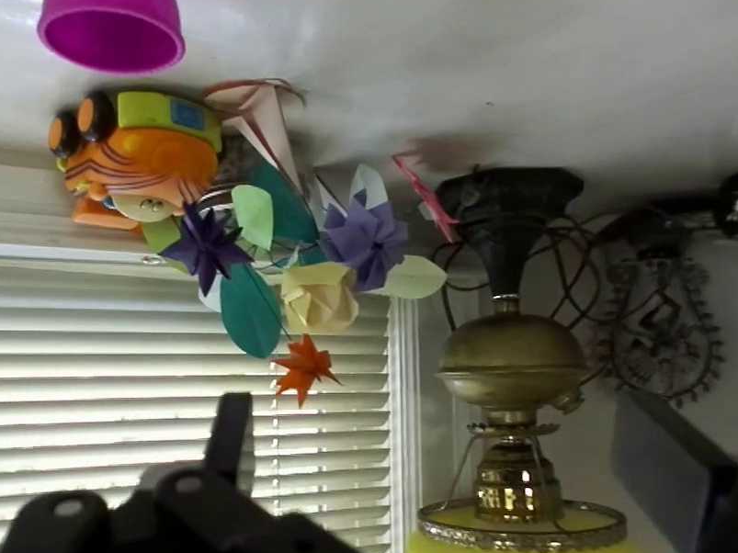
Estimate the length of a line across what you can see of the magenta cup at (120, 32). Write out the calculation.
Real size ≈ 5.7 cm
Edge pixels: (38, 32), (180, 32)
Size in the image = 180 - 38 = 142 px
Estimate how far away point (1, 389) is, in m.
0.557
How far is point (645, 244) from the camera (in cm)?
80.5
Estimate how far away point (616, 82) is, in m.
0.403
